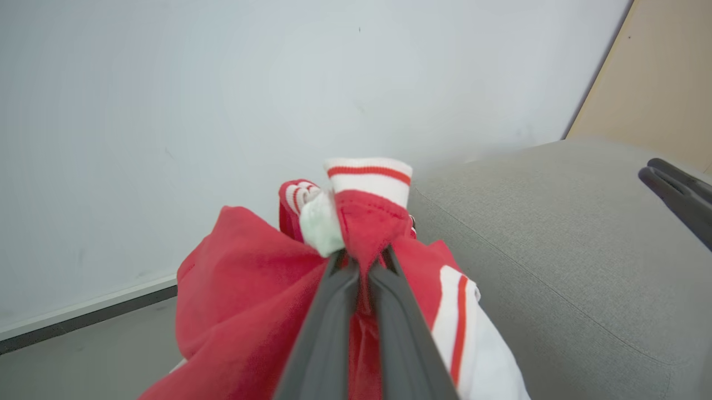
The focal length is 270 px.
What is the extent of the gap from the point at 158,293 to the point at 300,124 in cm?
53.8

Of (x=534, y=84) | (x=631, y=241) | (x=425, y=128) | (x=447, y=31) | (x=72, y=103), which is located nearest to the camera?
(x=72, y=103)

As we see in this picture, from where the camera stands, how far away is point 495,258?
462 millimetres

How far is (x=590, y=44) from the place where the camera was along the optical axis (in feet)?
3.787

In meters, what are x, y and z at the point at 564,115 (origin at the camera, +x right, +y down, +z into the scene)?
(1.104, -0.512, 1.397)

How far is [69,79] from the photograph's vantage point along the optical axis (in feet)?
1.245

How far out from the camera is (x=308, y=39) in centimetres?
54.1

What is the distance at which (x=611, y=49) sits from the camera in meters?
1.279

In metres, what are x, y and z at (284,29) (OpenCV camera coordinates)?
(-0.138, -0.348, 0.507)

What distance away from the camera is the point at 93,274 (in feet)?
1.781

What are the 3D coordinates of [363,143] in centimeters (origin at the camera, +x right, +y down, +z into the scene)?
(1.9, -19.1, 75.9)

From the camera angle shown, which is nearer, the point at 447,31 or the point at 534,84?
the point at 447,31

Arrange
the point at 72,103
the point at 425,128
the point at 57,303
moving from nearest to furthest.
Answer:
the point at 72,103 < the point at 57,303 < the point at 425,128

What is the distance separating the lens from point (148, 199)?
1.742 feet

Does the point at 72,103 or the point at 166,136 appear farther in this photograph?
the point at 166,136

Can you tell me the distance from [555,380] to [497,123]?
0.957 metres

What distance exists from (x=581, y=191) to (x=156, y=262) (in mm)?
962

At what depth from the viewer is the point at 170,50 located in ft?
1.415

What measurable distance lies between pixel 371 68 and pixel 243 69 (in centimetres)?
29.7

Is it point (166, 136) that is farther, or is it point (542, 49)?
point (542, 49)

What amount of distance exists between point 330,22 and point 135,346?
0.810 meters

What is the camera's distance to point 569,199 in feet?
1.777

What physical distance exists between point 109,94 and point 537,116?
1510 millimetres
